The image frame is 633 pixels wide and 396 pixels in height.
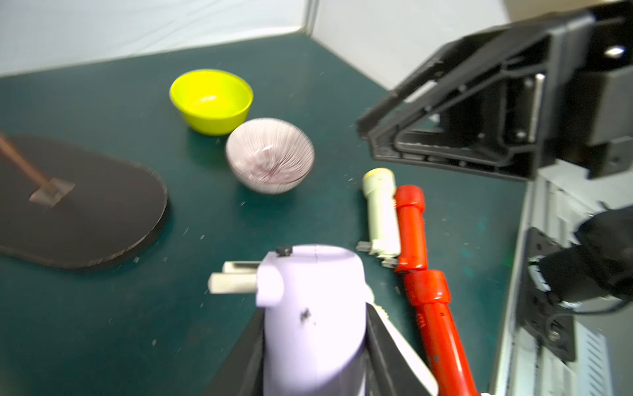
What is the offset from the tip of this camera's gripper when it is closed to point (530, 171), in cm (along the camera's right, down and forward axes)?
(11.5, -6.0, 2.2)

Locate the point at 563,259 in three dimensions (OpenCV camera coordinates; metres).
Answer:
(0.341, 0.088, 0.302)

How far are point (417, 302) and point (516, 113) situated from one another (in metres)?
0.212

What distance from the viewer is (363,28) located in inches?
25.06

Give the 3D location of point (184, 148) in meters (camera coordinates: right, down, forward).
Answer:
(-0.187, -0.058, 0.323)

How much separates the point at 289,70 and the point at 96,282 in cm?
49.5

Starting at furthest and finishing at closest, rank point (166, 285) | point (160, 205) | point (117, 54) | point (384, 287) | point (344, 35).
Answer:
1. point (344, 35)
2. point (117, 54)
3. point (384, 287)
4. point (160, 205)
5. point (166, 285)

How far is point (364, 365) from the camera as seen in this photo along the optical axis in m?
0.078

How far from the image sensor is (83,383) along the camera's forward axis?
0.172 meters

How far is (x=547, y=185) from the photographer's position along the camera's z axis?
1.670 feet

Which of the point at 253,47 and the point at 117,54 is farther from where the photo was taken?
the point at 253,47

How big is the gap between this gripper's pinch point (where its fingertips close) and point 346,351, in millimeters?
26

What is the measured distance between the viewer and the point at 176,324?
0.206 m

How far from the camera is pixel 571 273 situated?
11.47 inches

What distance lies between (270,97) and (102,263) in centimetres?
35.7

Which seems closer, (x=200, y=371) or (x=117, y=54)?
(x=200, y=371)

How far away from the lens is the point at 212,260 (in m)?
0.245

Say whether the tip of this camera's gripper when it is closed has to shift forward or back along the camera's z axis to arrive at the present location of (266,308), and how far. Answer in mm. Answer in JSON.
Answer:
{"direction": "back", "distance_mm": 18}

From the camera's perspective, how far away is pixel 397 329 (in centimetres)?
25.2

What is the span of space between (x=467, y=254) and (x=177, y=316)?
0.385 m

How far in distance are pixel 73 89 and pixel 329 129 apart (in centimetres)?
40.7

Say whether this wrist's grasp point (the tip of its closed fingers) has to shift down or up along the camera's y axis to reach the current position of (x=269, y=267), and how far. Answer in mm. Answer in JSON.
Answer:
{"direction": "up", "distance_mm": 26}

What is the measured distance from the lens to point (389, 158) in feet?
0.413

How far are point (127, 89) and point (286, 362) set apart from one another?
1.512ft

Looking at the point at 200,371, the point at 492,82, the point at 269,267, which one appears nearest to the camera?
the point at 269,267

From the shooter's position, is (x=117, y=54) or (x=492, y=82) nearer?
(x=492, y=82)

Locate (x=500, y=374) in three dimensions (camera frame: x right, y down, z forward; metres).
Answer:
(0.215, 0.196, 0.253)
